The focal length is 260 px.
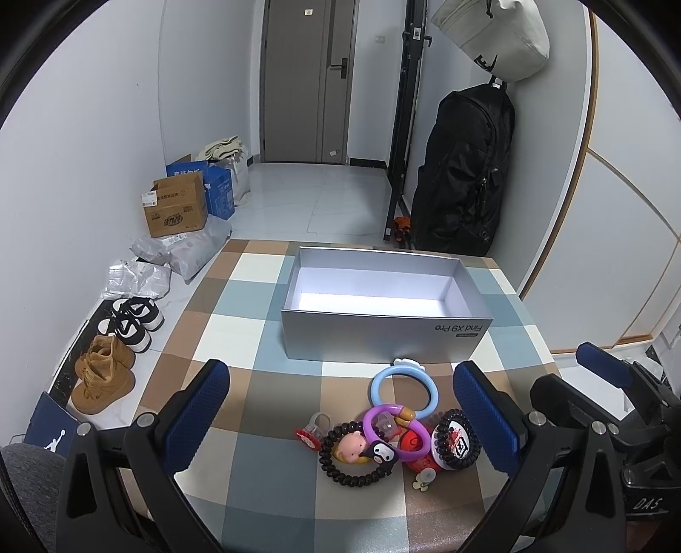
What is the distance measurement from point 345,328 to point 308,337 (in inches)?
1.31

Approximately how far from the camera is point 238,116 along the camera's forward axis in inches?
67.81

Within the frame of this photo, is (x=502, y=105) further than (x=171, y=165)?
No

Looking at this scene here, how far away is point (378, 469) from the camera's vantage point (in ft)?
0.500

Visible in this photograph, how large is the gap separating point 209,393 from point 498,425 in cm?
10.2

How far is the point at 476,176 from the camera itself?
0.439 metres

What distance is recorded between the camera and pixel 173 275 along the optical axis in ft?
3.144

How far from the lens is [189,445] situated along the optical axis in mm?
64

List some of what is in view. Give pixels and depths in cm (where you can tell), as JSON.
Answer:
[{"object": "purple ring", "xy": [393, 432]}, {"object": "checked table", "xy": [238, 314], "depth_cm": 27.3}, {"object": "black coil band", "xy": [355, 455]}, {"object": "light blue ring", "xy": [405, 393]}, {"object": "box", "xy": [385, 305], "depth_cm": 30.1}]

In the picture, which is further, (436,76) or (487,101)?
(436,76)

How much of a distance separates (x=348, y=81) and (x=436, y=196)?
209.0 centimetres

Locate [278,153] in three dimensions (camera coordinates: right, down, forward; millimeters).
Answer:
(-607, -1346, 2285)

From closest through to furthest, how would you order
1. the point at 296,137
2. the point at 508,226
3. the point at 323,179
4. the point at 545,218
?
the point at 545,218, the point at 508,226, the point at 323,179, the point at 296,137

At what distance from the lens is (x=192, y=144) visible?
120.3cm

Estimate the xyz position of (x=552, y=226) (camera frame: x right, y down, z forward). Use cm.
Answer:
(38.7, -11.7, 35.1)

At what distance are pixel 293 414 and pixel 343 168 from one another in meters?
2.413

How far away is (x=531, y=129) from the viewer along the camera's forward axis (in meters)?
0.345

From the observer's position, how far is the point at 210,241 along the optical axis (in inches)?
40.30
